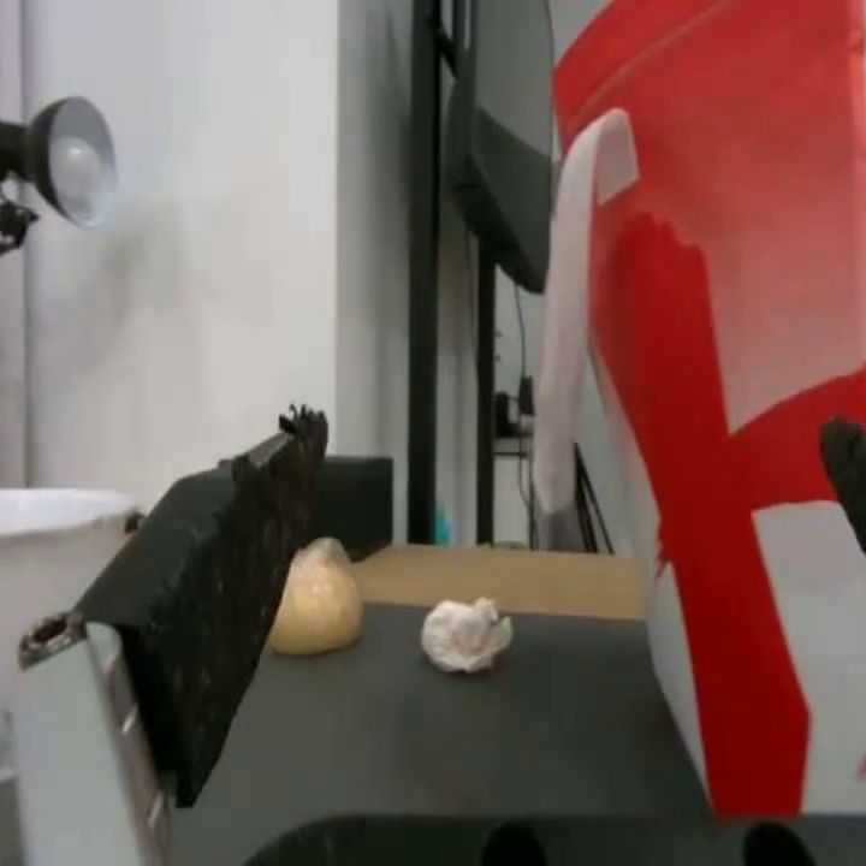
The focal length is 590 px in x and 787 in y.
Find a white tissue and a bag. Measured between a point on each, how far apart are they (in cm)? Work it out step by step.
White tissue: at (466, 635), depth ≈ 43.3 cm
Bag: at (850, 226), depth ≈ 17.3 cm
Gap across the image ≈ 21.1 cm
Depth gap = 43.3 − 17.3 = 26.0 cm
Straight-line distance = √(gap across the image² + depth gap²) = √(21.1² + 26.0²) = 33.5 cm
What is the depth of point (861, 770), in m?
0.161
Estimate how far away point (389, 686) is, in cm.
41.1
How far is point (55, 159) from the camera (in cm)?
72.8
